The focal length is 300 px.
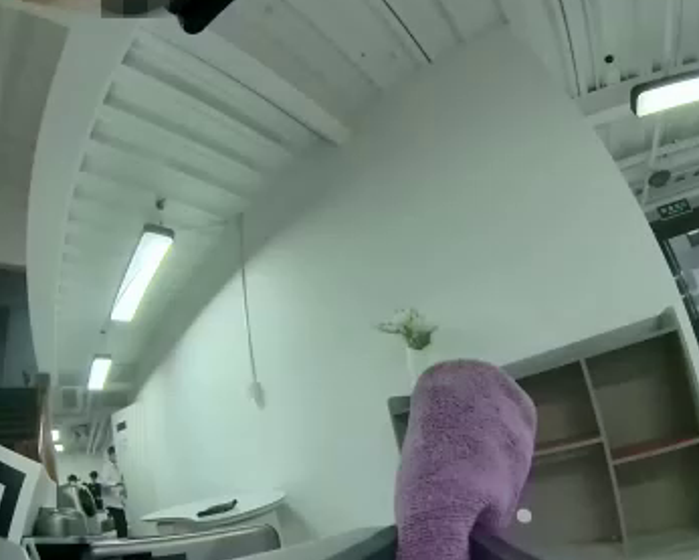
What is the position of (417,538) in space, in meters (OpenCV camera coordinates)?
(0.017, 0.079, 0.071)

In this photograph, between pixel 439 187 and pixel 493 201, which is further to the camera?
pixel 439 187

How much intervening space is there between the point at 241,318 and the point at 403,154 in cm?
135.0

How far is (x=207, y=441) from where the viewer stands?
81.91 inches

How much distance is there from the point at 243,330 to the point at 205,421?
852 millimetres

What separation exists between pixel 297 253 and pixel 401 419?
1.095 meters

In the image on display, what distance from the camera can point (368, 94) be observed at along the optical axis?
5.583 feet

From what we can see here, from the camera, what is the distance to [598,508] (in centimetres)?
49.4

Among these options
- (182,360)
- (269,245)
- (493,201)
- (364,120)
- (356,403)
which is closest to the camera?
(493,201)

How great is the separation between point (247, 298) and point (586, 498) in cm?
202.0

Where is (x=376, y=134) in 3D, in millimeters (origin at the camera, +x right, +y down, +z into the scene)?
(111, -744, 1587)

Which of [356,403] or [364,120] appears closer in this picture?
[356,403]

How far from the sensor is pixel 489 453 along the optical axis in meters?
0.088

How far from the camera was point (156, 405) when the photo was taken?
3029mm

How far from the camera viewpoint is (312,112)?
1521 mm

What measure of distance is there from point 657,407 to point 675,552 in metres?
0.400

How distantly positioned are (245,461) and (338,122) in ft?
6.452

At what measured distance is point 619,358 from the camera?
60.8cm

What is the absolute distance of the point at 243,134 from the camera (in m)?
1.827

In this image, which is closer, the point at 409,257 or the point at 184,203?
the point at 409,257

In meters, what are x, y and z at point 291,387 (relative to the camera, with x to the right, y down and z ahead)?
(-0.308, 0.523, 1.513)

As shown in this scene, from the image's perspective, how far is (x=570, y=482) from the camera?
22.77 inches

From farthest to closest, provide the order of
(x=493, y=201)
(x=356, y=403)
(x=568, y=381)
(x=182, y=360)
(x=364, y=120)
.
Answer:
(x=182, y=360), (x=364, y=120), (x=356, y=403), (x=493, y=201), (x=568, y=381)
